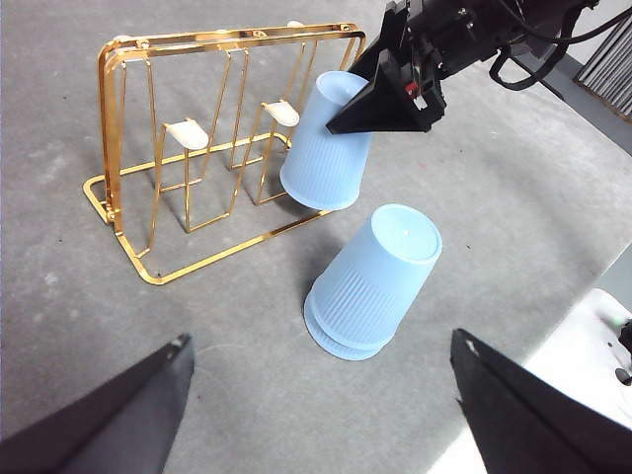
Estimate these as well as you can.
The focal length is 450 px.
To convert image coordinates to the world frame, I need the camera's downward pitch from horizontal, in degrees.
48 degrees
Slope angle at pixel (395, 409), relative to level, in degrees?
0 degrees
